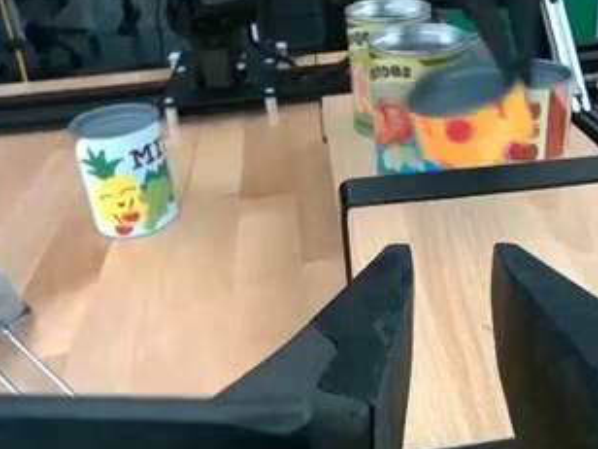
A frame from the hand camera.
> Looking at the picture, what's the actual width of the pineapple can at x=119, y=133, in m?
0.061m
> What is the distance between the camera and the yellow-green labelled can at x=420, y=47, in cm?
40.8cm
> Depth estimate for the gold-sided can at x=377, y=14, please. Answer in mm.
477mm
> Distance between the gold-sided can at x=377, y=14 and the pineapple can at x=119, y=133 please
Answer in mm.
208mm
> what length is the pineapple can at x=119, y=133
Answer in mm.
103mm
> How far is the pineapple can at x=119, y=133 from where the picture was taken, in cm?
45.0cm
